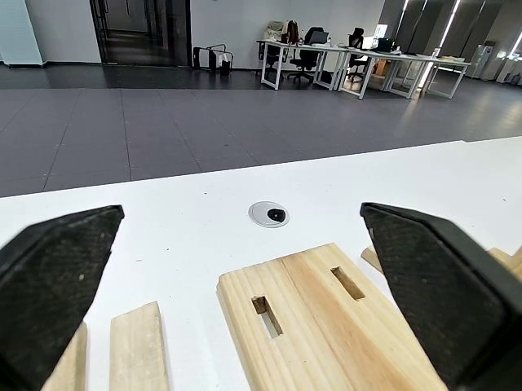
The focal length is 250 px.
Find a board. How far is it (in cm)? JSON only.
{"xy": [139, 366], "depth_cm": 17.8}
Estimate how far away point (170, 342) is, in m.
0.21
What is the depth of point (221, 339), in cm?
21.9
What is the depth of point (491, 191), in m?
0.53
